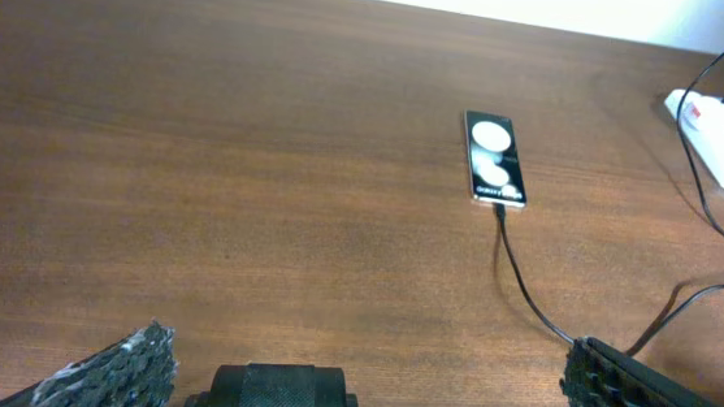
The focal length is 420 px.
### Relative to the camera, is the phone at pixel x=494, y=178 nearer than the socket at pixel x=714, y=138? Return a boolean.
True

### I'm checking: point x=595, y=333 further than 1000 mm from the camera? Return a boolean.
False

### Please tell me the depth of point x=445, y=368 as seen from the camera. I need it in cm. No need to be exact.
39

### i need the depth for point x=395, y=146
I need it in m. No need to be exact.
0.56

